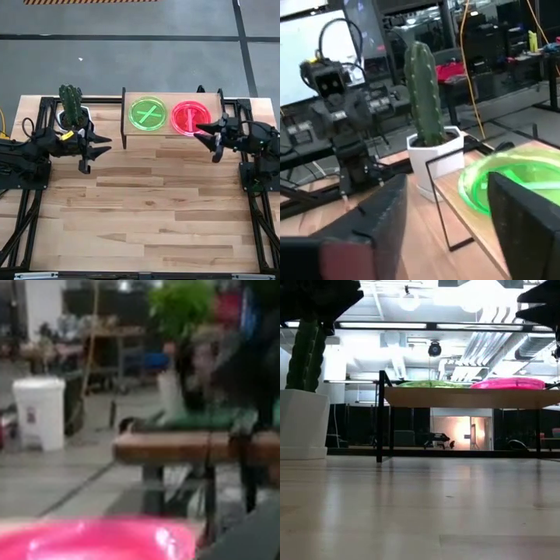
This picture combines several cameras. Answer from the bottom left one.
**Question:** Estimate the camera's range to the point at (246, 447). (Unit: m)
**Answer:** 1.638 m

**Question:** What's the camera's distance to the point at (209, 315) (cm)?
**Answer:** 210.2 cm

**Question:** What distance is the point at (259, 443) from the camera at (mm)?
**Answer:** 1628 mm

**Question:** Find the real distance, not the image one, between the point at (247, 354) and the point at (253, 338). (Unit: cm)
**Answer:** 1.3 cm

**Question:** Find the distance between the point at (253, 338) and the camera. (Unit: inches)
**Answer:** 18.2 in

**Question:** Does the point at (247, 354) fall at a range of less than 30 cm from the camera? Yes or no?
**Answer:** no

